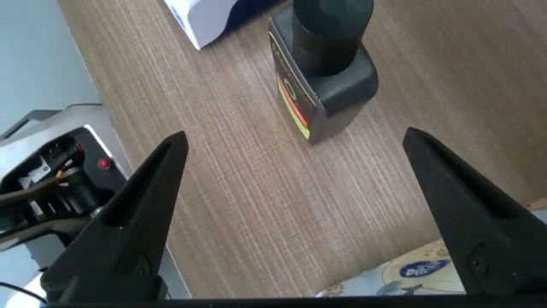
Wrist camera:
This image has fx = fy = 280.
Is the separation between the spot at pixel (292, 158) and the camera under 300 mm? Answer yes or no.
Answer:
Yes.
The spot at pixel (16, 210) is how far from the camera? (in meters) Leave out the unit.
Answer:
0.725
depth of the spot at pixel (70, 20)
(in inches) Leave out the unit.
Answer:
10.4
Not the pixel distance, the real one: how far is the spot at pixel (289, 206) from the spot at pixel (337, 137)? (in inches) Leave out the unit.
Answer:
2.8
